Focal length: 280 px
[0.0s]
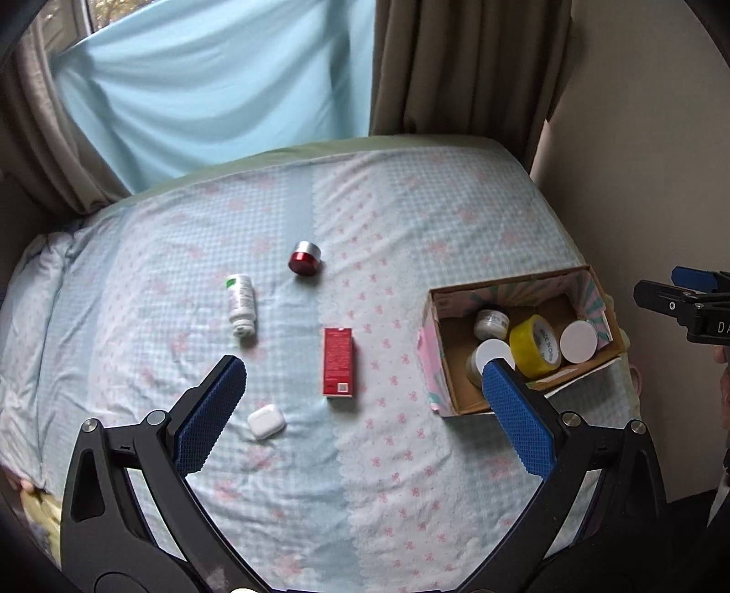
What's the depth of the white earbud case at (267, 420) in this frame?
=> 384 millimetres, roughly.
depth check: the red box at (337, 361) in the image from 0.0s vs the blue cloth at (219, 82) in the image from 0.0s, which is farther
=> My answer is the blue cloth.
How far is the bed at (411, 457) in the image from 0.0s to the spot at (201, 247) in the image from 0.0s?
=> Close to 614 millimetres.
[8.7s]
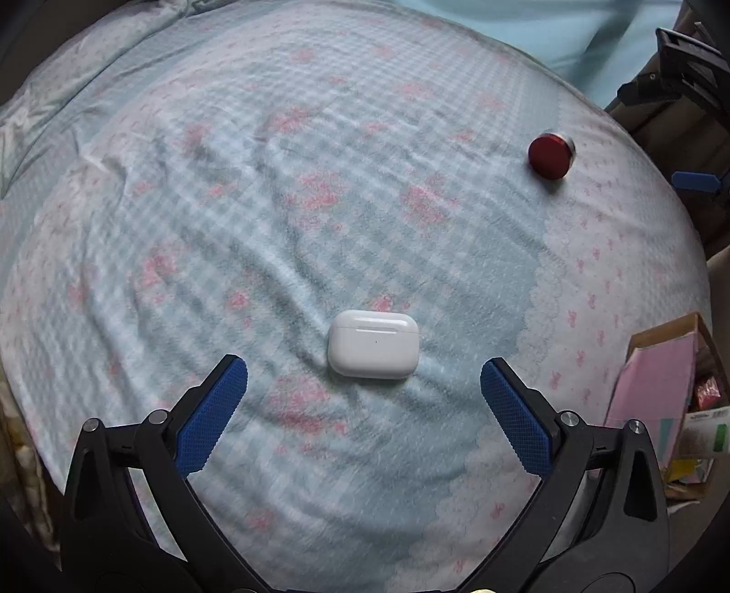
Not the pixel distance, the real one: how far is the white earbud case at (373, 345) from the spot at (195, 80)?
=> I get 440 millimetres.
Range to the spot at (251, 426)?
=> 162 millimetres.
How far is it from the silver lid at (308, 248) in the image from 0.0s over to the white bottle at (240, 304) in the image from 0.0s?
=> Straight line: 162 millimetres.
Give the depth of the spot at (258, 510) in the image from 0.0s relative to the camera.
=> It's roughly 307 millimetres from the lens.
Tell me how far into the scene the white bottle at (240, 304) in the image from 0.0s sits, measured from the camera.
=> 463 millimetres, roughly.
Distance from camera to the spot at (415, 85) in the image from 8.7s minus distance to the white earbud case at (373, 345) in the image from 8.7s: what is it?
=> Roughly 117 millimetres farther from the camera.
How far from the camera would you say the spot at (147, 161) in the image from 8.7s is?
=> About 225 millimetres.
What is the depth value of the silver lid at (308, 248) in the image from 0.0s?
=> The silver lid at (308, 248) in the image from 0.0s sits about 512 millimetres away.
